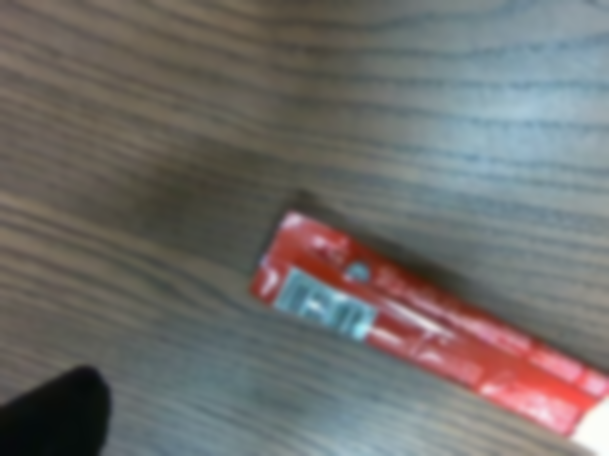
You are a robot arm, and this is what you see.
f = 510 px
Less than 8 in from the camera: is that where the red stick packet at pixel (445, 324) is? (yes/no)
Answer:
yes
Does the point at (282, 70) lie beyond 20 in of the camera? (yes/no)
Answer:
no
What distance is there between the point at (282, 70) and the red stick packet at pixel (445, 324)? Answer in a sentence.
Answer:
The straight-line distance between the point at (282, 70) and the red stick packet at pixel (445, 324) is 3.9 in.
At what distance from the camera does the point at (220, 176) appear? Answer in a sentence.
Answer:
In this image, the depth of the point at (220, 176) is roughly 6.9 in.
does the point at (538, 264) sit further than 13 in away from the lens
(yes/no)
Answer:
no
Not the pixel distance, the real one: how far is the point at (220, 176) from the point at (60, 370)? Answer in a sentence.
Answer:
Measured in 3D, the distance from the point at (220, 176) to the point at (60, 370) is 3.8 in.
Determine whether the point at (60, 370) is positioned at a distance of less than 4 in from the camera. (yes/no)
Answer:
no
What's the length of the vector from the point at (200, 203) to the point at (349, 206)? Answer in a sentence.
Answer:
The distance separating the point at (200, 203) and the point at (349, 206) is roughly 2.0 in.
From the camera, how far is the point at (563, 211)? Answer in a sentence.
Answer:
The distance between the lens and the point at (563, 211) is 6.4 in.
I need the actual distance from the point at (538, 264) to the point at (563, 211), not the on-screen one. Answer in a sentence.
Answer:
Taking depth into account, the point at (538, 264) and the point at (563, 211) are 0.8 in apart.
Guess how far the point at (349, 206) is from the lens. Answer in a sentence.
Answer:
The range from the camera to the point at (349, 206) is 6.8 in.
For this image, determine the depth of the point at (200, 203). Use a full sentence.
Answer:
The camera's distance to the point at (200, 203) comes out to 7.0 in.
